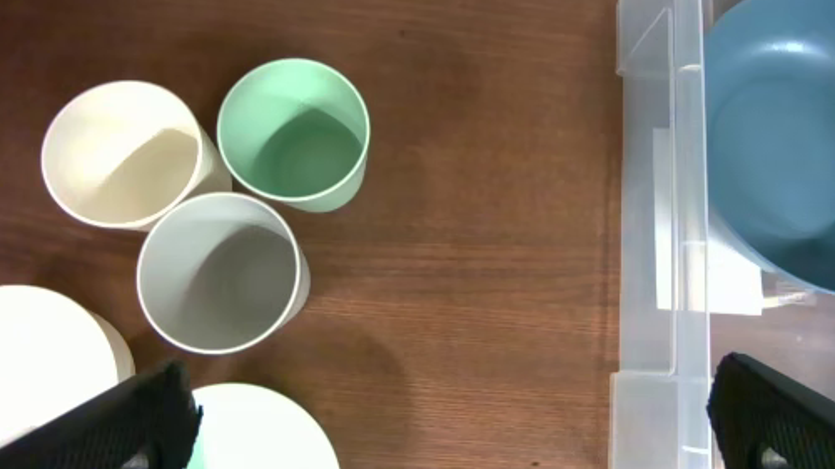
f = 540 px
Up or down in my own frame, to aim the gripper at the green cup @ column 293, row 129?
Down.
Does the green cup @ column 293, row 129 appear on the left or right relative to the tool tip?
left
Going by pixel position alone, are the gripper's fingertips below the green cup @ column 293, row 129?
Yep.
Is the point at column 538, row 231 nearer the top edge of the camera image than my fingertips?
Yep.
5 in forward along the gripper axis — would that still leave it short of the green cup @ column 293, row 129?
Yep.
